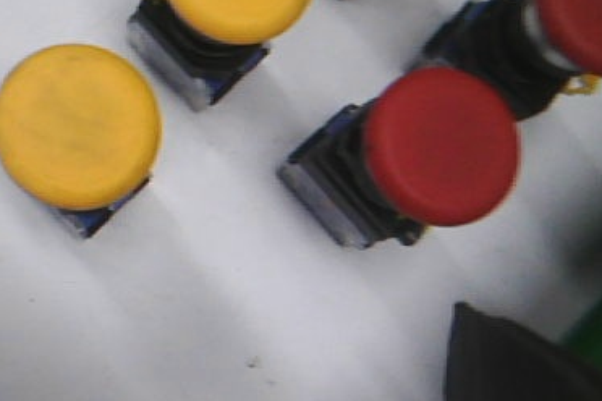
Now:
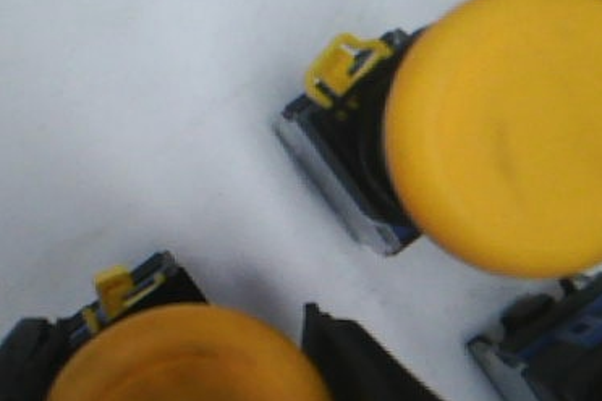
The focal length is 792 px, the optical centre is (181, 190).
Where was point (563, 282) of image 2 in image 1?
[333, 123]
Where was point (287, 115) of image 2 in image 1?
[130, 21]
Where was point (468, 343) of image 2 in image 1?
[277, 171]
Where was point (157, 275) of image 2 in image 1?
hidden
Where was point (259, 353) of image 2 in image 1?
[101, 88]
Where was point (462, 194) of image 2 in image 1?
out of view
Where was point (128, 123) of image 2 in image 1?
[30, 48]
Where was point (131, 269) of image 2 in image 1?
hidden
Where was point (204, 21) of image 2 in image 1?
out of view
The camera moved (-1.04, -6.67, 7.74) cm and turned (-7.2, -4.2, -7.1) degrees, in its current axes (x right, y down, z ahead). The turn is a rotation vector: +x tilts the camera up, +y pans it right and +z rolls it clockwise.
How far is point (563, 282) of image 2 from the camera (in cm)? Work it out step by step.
In image 1: (333, 123)
Lens distortion: small
With the camera's turn undone = (333, 123) rotated by (7.2, 4.2, 7.1) degrees = (411, 43)
Shift in y = 43 − 282 = -239 px
Pixels from centre = 43 − 190 = -147 px
Depth = (focal length × move down − pixels from centre × move ahead) ÷ shift = (792 × (-6.67) − (-147) × 7.74) ÷ (-239) = (-5282.64 − (-1137.78)) ÷ (-239) = -4144.86 ÷ (-239) = 17.3 cm
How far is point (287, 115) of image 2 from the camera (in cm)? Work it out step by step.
In image 1: (130, 21)
Lens distortion: small
With the camera's turn undone = (130, 21) rotated by (7.2, 4.2, 7.1) degrees = (216, -88)
Shift in y = -88 − 115 = -203 px
Pixels from centre = -88 − 190 = -278 px
Depth = (focal length × move down − pixels from centre × move ahead) ÷ shift = (792 × (-6.67) − (-278) × 7.74) ÷ (-203) = (-5282.64 − (-2151.72)) ÷ (-203) = -3130.92 ÷ (-203) = 15.4 cm
